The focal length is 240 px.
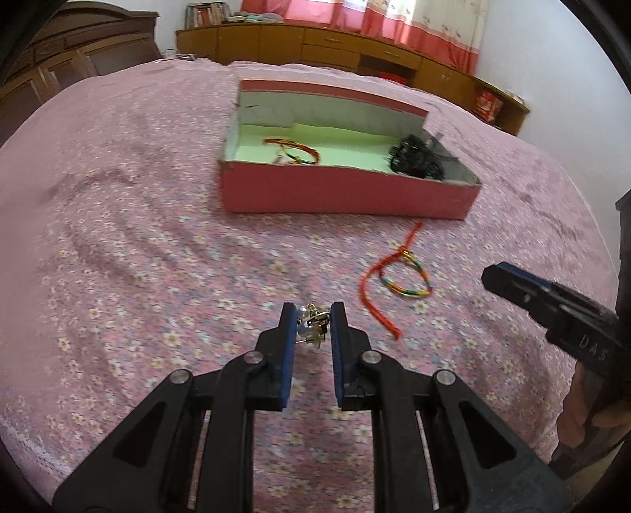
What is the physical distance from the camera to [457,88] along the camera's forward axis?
1.585 meters

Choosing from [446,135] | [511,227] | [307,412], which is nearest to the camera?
[307,412]

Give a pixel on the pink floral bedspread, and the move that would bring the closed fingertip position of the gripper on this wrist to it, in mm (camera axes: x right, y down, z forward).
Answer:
(138,257), offset (-131, -31, 19)

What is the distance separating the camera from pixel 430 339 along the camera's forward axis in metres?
0.148

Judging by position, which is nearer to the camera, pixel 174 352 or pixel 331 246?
pixel 174 352

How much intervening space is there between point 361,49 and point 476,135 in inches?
72.89

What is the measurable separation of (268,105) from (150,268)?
9.36 inches

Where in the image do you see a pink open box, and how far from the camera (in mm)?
(347, 193), 195 mm

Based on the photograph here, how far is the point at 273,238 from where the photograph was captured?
188mm

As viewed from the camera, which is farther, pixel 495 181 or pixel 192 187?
pixel 495 181

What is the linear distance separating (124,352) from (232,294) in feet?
0.280

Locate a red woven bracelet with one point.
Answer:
(294, 152)

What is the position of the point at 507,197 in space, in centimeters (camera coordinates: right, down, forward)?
(32.0, -8.8, 29.3)

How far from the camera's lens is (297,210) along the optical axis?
20.4 cm

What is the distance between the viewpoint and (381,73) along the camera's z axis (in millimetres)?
1781

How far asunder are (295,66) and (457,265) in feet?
3.912

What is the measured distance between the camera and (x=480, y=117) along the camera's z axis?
1.532 metres

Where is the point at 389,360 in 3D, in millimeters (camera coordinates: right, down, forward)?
(27, 37, 74)

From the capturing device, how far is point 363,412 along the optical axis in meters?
0.114

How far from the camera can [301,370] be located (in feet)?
0.425
